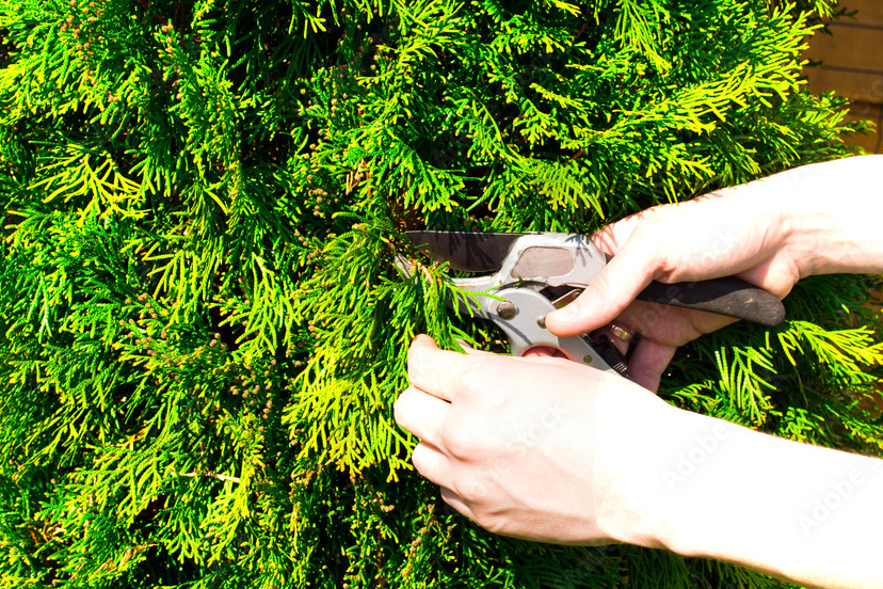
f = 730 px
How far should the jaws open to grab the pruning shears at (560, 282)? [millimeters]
About 58 mm, judging by the image.

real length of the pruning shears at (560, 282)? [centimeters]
around 20.0 cm

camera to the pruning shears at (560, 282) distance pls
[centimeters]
Estimated at 37.3 cm.

